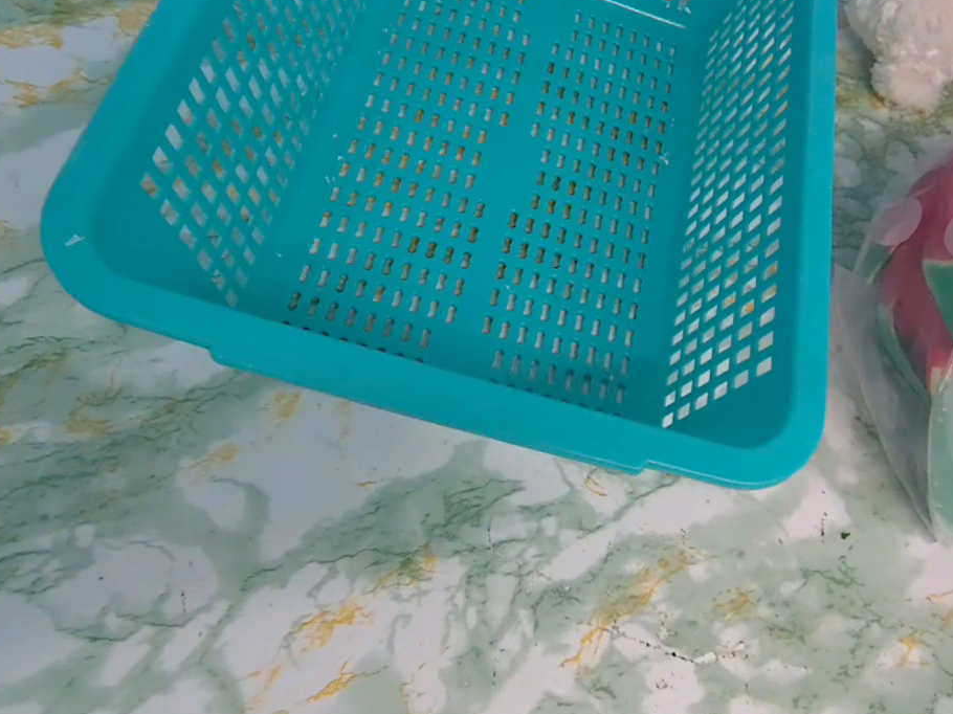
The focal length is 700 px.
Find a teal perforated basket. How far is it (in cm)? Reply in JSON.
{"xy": [447, 168], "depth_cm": 38.0}
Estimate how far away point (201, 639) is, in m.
0.278
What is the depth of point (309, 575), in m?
0.295
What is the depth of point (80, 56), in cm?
36.4
